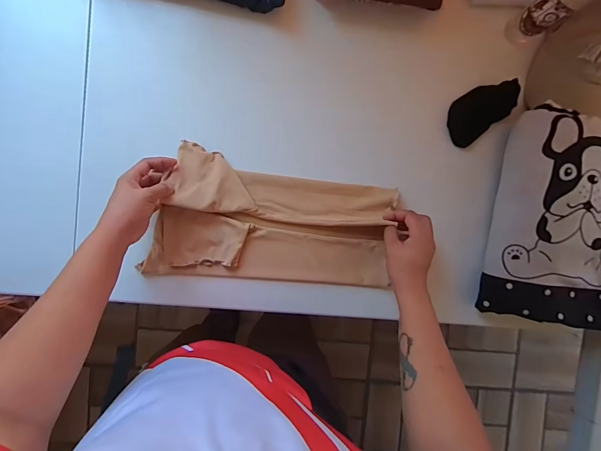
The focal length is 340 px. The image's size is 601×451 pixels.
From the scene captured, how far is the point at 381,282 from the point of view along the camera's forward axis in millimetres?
573

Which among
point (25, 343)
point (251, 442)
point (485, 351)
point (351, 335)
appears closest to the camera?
point (251, 442)

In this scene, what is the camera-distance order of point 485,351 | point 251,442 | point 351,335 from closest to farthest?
point 251,442 → point 351,335 → point 485,351

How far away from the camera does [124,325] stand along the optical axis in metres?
1.208

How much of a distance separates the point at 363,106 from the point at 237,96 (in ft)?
0.758

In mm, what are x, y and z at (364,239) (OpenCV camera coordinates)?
(101, 23, 567)

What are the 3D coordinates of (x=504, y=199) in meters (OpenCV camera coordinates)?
(0.322, -0.041, 0.579)

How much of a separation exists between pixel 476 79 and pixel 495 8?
0.121m

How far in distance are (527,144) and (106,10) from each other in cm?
67.8

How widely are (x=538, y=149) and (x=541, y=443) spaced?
1489mm

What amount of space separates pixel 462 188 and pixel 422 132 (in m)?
0.115

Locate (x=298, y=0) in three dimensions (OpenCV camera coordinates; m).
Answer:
(-0.005, -0.368, 0.563)

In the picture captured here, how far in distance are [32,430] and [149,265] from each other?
256mm

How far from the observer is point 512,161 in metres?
0.572

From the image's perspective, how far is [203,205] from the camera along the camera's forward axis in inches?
20.07

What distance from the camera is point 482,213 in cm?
60.5

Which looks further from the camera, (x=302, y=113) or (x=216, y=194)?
(x=302, y=113)

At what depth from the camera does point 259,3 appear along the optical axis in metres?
0.513

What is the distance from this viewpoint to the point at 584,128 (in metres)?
0.530

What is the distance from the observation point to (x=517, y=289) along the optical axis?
563 millimetres

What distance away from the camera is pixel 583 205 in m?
0.539

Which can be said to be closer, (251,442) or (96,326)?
(251,442)

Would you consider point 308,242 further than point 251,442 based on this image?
Yes
